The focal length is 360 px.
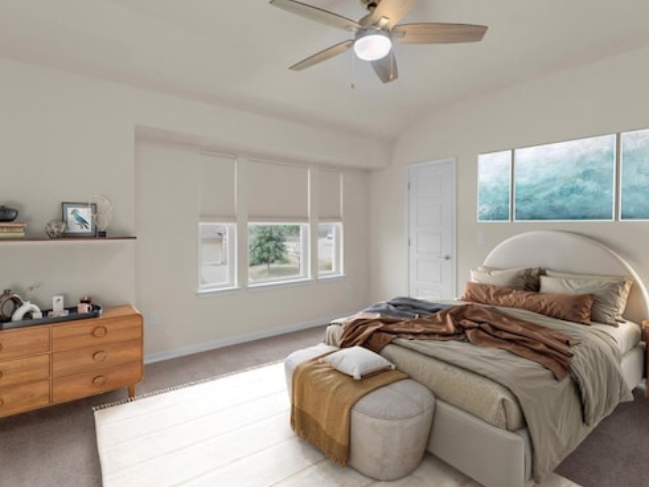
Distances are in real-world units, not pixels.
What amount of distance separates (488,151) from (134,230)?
160 inches

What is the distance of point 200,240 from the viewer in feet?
13.5

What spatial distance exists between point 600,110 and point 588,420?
2.91 m

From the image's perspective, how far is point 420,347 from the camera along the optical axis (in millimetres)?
2480

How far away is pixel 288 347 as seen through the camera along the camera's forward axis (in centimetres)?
426

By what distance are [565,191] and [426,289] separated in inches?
82.0

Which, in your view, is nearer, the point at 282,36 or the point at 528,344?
the point at 528,344

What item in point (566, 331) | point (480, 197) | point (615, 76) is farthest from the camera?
point (480, 197)

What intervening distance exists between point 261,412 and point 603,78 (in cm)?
434

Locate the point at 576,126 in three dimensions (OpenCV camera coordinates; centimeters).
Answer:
(257, -120, 370)

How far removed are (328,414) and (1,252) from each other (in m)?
2.83

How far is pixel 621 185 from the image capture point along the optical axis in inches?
137

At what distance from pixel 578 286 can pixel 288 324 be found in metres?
3.28

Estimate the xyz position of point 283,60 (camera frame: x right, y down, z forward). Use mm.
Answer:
(-395, -1749, 3361)

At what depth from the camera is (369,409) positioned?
201 cm

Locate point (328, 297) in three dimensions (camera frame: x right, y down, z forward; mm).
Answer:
(50, 786, 5356)

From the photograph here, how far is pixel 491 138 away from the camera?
435cm

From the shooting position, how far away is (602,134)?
3546 millimetres

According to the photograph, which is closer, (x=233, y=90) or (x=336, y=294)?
(x=233, y=90)

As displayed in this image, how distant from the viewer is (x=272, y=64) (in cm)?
340

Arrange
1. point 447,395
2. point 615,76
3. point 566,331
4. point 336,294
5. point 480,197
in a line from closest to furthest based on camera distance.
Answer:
1. point 447,395
2. point 566,331
3. point 615,76
4. point 480,197
5. point 336,294

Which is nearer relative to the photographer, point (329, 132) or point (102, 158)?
point (102, 158)

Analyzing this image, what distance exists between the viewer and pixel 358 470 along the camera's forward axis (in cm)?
209
